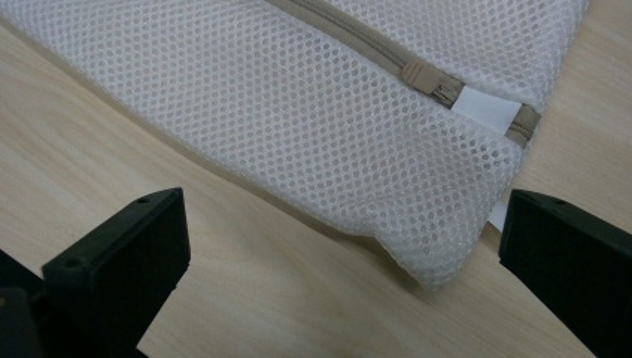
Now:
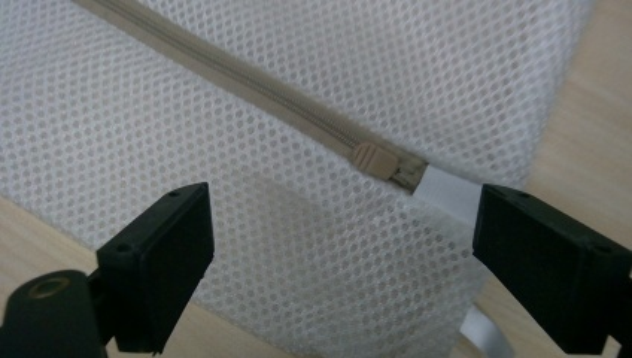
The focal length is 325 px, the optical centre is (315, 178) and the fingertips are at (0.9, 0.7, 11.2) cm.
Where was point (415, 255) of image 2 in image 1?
[451, 155]
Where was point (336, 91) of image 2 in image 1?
[389, 22]
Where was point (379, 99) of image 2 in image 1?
[425, 30]
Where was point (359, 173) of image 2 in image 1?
[406, 88]
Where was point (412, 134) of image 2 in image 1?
[451, 60]
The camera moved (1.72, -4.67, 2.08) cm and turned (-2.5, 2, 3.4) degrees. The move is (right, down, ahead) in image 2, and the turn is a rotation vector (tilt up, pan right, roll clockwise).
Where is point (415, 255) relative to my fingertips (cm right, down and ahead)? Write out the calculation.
Match in image 1: (451, 155)
Lens distortion: small
With the camera's turn undone = (451, 155) rotated by (2.5, -2, -3.4) degrees = (436, 133)
Disparity in y = 133 - 255 = -122 px
Pixels from centre = 133 - 178 = -45 px
Depth = (focal length · move down - pixels from centre · move ahead) / disparity = (325 · (-4.67) - (-45) · 2.08) / (-122) = (-1517.75 - (-93.6)) / (-122) = -1424.15 / (-122) = 11.7 cm
Right of the camera = (x - centre x) · depth / focal length = (415 - 315) · 11.7 / 325 = 3.6 cm
Down from the camera = (y - centre y) · depth / focal length = (255 - 178) · 11.7 / 325 = 2.8 cm
From the fingertips = (right, down, depth) - fingertips = (3.6, 2.8, 11.7) - (0.9, 0.7, 11.2) = (2.7, 2.1, 0.5) cm
Would closing now pinch that exact spot? no
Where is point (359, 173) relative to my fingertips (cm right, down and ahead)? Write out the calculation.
Match in image 1: (406, 88)
Lens distortion: small
With the camera's turn undone = (406, 88) rotated by (2.5, -2, -3.4) degrees = (389, 68)
Disparity in y = 68 - 173 = -105 px
Pixels from centre = 68 - 178 = -110 px
Depth = (focal length · move down - pixels from centre · move ahead) / disparity = (325 · (-4.67) - (-110) · 2.08) / (-105) = (-1517.75 - (-228.8)) / (-105) = -1288.95 / (-105) = 12.3 cm
Right of the camera = (x - centre x) · depth / focal length = (359 - 315) · 12.3 / 325 = 1.7 cm
Down from the camera = (y - centre y) · depth / focal length = (173 - 178) · 12.3 / 325 = -0.2 cm
From the fingertips = (right, down, depth) - fingertips = (1.7, -0.2, 12.3) - (0.9, 0.7, 11.2) = (0.8, -0.9, 1.1) cm
Would closing now pinch that exact spot? maybe
